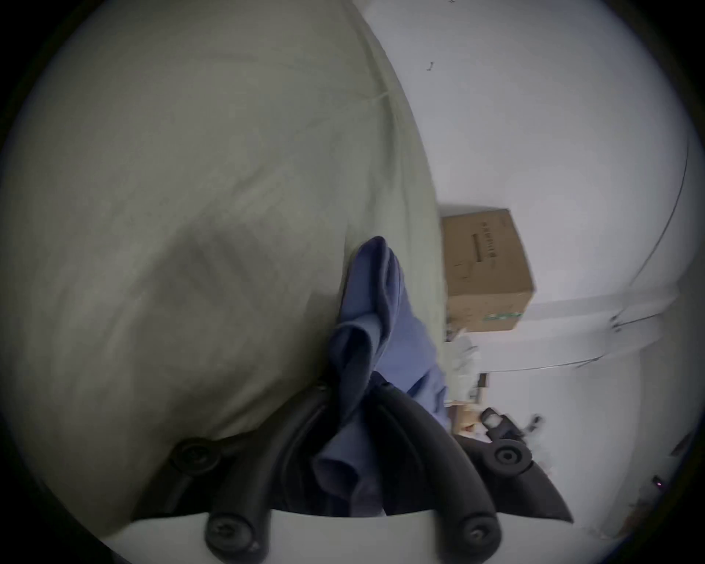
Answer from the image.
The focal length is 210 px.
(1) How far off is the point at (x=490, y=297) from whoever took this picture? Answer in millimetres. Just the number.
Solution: 879
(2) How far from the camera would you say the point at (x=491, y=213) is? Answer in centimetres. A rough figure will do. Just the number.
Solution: 110
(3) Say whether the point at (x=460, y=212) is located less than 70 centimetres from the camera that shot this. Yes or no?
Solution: no
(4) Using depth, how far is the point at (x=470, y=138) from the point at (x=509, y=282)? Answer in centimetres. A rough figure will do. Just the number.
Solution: 75
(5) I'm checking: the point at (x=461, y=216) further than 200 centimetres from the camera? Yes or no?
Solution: no
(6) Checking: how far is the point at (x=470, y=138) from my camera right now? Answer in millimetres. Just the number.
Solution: 778
